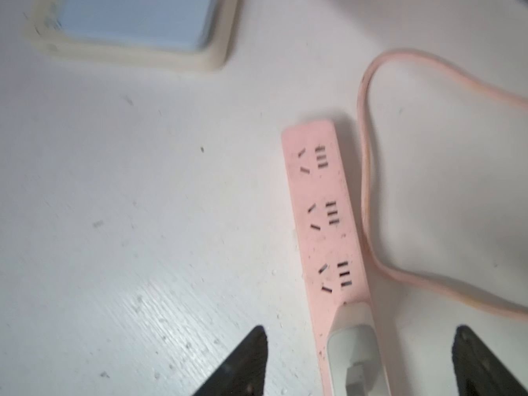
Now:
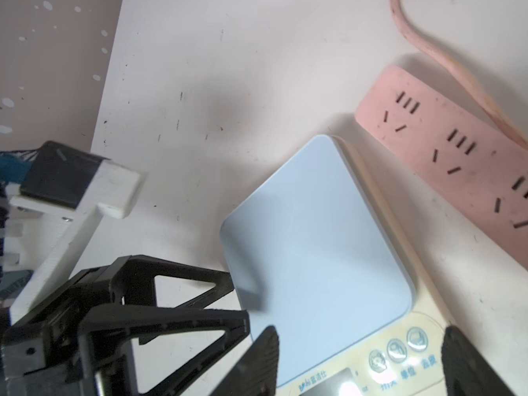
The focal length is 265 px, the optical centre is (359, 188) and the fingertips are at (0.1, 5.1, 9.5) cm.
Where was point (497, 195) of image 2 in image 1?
[327, 262]
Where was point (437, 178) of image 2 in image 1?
[302, 223]
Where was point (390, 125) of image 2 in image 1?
[299, 161]
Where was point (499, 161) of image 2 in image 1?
[343, 243]
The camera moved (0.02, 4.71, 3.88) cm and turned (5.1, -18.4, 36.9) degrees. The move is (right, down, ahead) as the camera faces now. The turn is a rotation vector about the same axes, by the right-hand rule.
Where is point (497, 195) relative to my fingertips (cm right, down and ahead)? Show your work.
In image 1: (327, 262)
Lens distortion: small
Without the rotation = (327, 262) rotated by (-5.1, 18.4, -36.9) degrees = (471, 267)
Disparity in y = 267 - 195 = 72 px
Pixels from centre = 267 - 188 = 79 px
Depth = (focal length × move down - pixels from centre × move ahead) / disparity = (265 × 4.71 - 79 × 3.88) / 72 = (1248.15 - 306.52) / 72 = 941.63 / 72 = 13.1 cm
Right of the camera = (x - centre x) × depth / focal length = (497 - 359) × 13.1 / 265 = 6.8 cm
Down from the camera = (y - centre y) × depth / focal length = (195 - 188) × 13.1 / 265 = 0.3 cm
Offset = (right, down, depth) - fingertips = (6.8, 0.3, 13.1) - (0.1, 5.1, 9.5) = (6.7, -4.8, 3.6) cm
Between the fingers? no
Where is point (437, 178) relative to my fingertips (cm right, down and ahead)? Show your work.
In image 1: (302, 223)
Lens distortion: small
Without the rotation = (302, 223) rotated by (-5.1, 18.4, -36.9) degrees = (423, 247)
Disparity in y = 247 - 178 = 69 px
Pixels from centre = 247 - 188 = 59 px
Depth = (focal length × move down - pixels from centre × move ahead) / disparity = (265 × 4.71 - 59 × 3.88) / 69 = (1248.15 - 228.92) / 69 = 1019.23 / 69 = 14.8 cm
Right of the camera = (x - centre x) × depth / focal length = (437 - 359) × 14.8 / 265 = 4.4 cm
Down from the camera = (y - centre y) × depth / focal length = (178 - 188) × 14.8 / 265 = -0.6 cm
Offset = (right, down, depth) - fingertips = (4.4, -0.6, 14.8) - (0.1, 5.1, 9.5) = (4.3, -5.7, 5.3) cm
Between the fingers? no
